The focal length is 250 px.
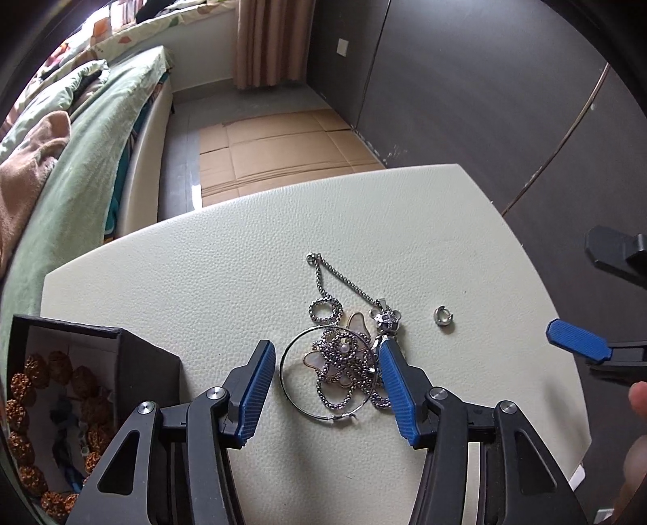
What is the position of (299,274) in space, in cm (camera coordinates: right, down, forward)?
(-1.6, -0.4, 15.0)

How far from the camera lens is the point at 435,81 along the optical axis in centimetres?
49.5

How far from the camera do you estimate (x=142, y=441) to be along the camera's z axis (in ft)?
0.151

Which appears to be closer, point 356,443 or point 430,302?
point 356,443

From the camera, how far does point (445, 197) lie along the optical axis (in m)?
0.199

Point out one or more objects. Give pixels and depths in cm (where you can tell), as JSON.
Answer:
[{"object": "small open ring", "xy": [443, 316]}, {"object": "black box", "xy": [134, 355], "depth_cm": 7.1}, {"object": "hoop", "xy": [281, 370]}, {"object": "pale table", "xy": [227, 259], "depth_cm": 14.8}]

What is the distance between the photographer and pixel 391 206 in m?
0.183

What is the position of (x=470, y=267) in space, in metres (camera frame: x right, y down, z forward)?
(0.112, -0.011, 0.169)

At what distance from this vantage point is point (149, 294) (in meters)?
0.129

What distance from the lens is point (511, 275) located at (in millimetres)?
171

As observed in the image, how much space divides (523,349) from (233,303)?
0.212 m

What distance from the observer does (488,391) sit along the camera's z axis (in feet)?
0.424

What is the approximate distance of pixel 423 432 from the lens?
0.205 ft

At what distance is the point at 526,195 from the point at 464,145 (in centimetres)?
22.2

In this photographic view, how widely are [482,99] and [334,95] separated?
862 millimetres

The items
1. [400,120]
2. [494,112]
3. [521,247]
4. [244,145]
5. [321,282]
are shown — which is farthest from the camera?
[244,145]

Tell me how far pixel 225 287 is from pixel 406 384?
0.366 feet
